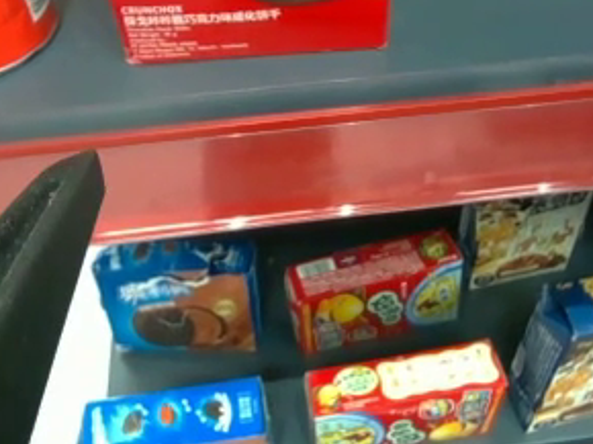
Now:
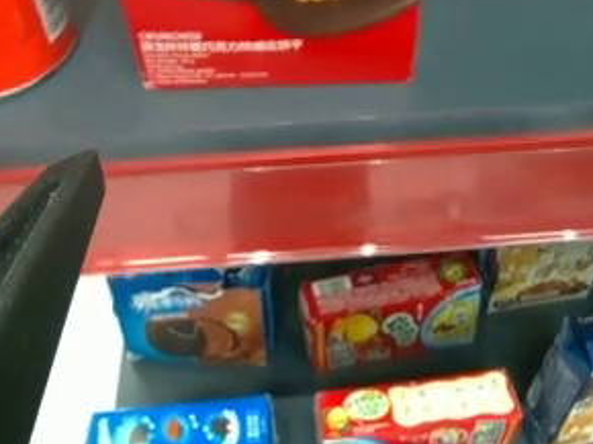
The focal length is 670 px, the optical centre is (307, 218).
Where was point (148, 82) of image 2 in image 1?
[131, 57]
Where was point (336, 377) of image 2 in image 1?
[324, 357]
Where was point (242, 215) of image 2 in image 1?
[225, 181]
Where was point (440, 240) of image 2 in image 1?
[417, 198]
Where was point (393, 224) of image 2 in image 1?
[371, 184]
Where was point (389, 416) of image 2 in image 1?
[378, 390]
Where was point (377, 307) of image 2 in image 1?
[361, 287]
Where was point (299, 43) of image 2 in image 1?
[277, 13]
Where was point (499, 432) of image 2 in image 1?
[486, 401]
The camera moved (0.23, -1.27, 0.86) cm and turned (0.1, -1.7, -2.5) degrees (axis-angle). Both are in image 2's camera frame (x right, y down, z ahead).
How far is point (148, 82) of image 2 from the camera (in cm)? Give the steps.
In image 1: (131, 57)
Lens distortion: small
Corrected for the turn = (131, 57) rotated by (-0.1, 1.7, 2.5) degrees = (159, 52)
Shift in y = 52 − 82 = -30 px
Pixels from centre = 52 − 218 = -166 px
Depth = (focal length × move down − pixels from centre × move ahead) ÷ shift = (670 × (-1.27) − (-166) × 0.86) ÷ (-30) = (-850.9 − (-142.76)) ÷ (-30) = -708.14 ÷ (-30) = 23.6 cm
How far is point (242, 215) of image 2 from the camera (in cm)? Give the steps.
In image 1: (225, 181)
Lens distortion: small
Corrected for the turn = (225, 181) rotated by (-0.1, 1.7, 2.5) degrees = (247, 179)
Shift in y = 179 − 215 = -36 px
Pixels from centre = 179 − 218 = -39 px
Depth = (focal length × move down − pixels from centre × move ahead) ÷ shift = (670 × (-1.27) − (-39) × 0.86) ÷ (-36) = (-850.9 − (-33.54)) ÷ (-36) = -817.36 ÷ (-36) = 22.7 cm
